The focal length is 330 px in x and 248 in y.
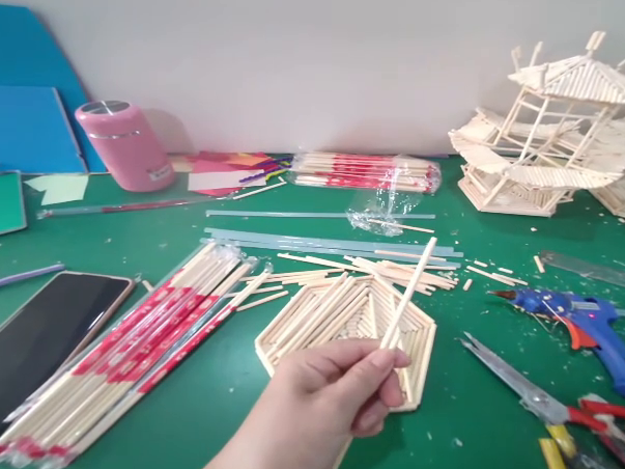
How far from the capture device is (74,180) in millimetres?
485

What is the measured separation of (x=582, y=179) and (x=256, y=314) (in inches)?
15.99

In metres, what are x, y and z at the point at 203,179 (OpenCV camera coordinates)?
(-0.155, -0.107, 0.476)

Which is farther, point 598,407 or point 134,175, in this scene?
point 134,175

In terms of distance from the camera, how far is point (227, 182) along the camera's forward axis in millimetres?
472

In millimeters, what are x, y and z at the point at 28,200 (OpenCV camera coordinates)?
(-355, -61, 450)

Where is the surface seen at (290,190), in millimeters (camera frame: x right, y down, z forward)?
(-30, -84, 461)

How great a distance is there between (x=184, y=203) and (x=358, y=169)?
249 millimetres

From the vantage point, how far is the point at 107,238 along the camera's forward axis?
406 mm

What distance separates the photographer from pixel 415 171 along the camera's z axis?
0.468 metres

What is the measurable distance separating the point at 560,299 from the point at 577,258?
121mm

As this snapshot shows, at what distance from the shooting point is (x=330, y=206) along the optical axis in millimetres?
434

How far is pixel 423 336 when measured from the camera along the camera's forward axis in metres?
0.308

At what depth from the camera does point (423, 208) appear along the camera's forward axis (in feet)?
1.455

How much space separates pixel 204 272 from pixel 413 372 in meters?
0.227

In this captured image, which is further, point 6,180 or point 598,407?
point 6,180

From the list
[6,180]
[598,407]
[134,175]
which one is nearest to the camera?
[598,407]

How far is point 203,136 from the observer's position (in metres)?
0.522

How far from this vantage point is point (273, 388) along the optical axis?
7.66 inches

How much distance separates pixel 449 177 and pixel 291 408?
0.452m

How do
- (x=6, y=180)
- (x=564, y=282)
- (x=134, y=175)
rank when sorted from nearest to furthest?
(x=564, y=282) < (x=134, y=175) < (x=6, y=180)

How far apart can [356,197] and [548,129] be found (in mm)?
318
